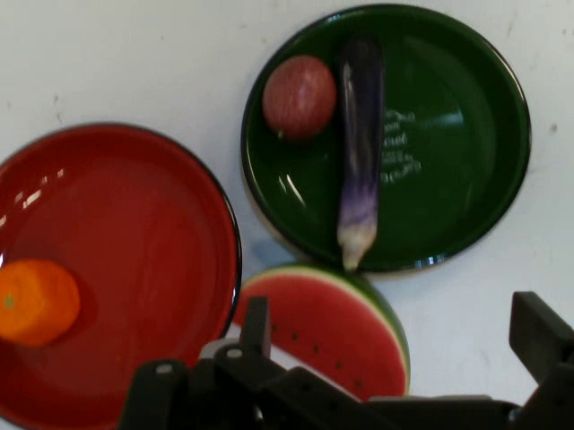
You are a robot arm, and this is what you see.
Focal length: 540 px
The camera sees the point at column 291, row 87 at a depth of 41.6 centimetres.
In camera coordinates, the watermelon slice at column 332, row 323 has a depth of 38.5 centimetres.
Between the point at column 366, row 237 and the point at column 438, row 100, the one that lies farther from the camera is the point at column 438, row 100.
The depth at the point at column 143, row 253 is 45.5 centimetres.
The point at column 65, row 339 appears at a camera distance of 44.4 centimetres.
The camera sees the point at column 94, row 91 at a depth of 50.7 centimetres.
In camera coordinates, the point at column 295, row 256 has a depth of 44.2 centimetres.
The direct distance between the watermelon slice at column 332, row 323 and the point at column 366, row 237 works out to 6.7 centimetres.
